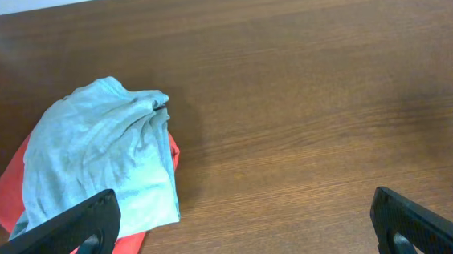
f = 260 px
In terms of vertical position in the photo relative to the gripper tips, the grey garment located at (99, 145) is further up.
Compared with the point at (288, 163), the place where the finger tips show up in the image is lower.
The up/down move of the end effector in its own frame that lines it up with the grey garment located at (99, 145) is 9.8 centimeters down.
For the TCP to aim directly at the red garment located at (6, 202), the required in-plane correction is 30.0 centimeters to the left and 17.4 centimeters down.
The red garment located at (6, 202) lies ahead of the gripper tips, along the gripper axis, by 16.8 centimeters.
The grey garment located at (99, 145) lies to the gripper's left.
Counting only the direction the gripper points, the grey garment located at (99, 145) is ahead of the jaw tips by 18.2 centimeters.
